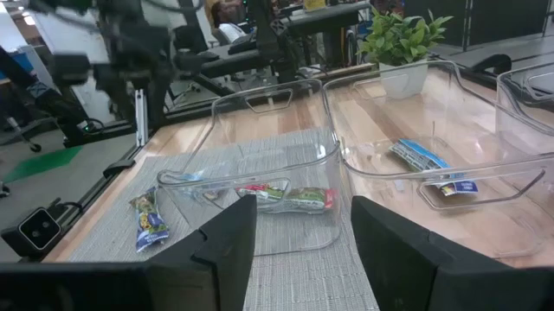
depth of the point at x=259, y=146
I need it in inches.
21 inches
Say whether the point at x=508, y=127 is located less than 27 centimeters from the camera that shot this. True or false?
False
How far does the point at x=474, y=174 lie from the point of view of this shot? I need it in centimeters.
28 centimeters
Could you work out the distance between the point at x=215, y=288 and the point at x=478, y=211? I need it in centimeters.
32 centimeters
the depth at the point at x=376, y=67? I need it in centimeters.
67 centimeters
